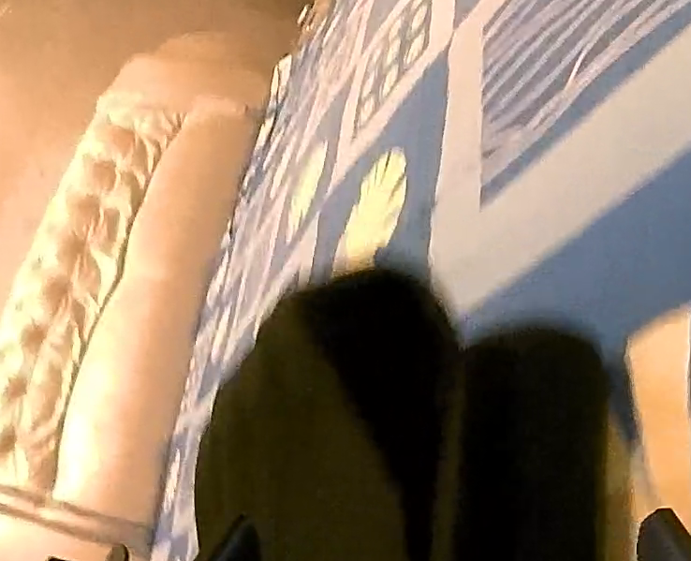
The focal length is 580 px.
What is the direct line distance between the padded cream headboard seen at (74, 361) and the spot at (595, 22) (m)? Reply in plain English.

1.36 metres or so.

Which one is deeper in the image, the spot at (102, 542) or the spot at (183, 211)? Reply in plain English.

The spot at (183, 211) lies farther out.

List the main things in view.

tufted headboard, patterned bedding, dark blurry shapes

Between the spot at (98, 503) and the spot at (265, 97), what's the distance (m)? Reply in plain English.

That's roughly 1.27 metres.

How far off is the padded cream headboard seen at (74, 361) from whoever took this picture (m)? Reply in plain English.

It's about 1.29 metres away.

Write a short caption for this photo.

Tilted close view of a patterned bed

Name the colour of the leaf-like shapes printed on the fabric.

pale yellow

